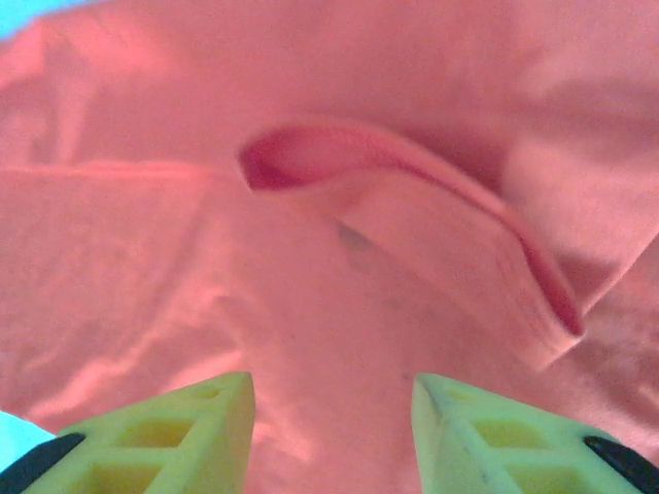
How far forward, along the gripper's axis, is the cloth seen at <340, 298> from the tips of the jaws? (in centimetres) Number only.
10
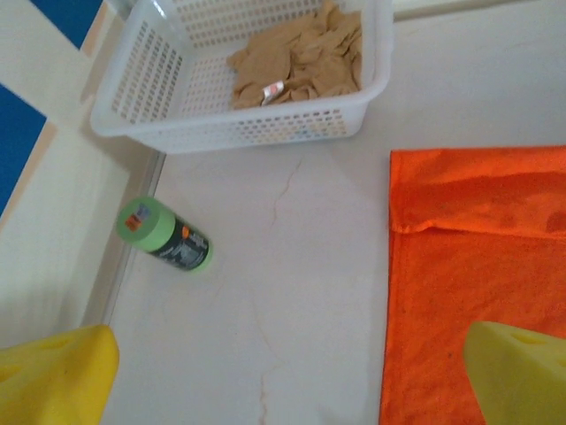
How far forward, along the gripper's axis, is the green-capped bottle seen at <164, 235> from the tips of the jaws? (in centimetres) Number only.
22
